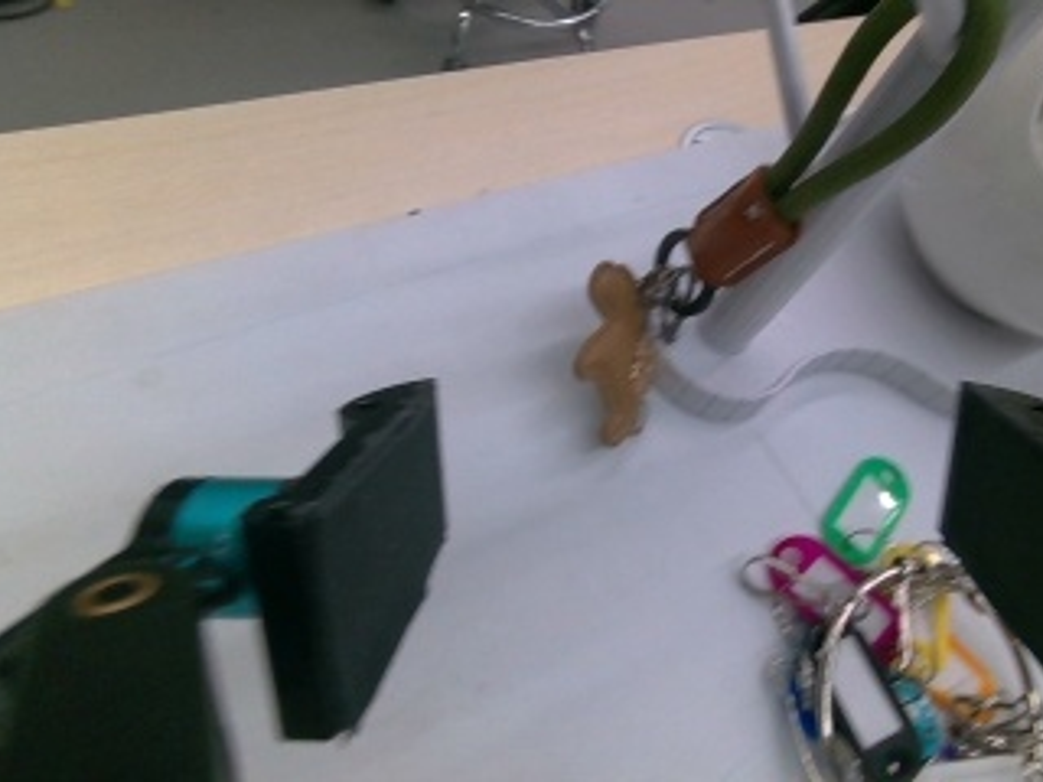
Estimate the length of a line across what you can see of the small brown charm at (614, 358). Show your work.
Real span ≈ 5.6 cm
Edge pixels: (614, 265), (614, 444)
Span in pixels = 444 - 265 = 179 px
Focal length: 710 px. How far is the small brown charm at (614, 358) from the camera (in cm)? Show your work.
Depth = focal length · real span / span in pixels = 710 · 5.6 / 179 = 22.2 cm
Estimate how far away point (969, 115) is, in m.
0.238
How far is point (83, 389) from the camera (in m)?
0.188
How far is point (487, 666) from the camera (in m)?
0.189
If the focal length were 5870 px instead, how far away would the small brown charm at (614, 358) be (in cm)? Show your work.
Depth = focal length · real span / span in pixels = 5870 · 5.6 / 179 = 183.6 cm
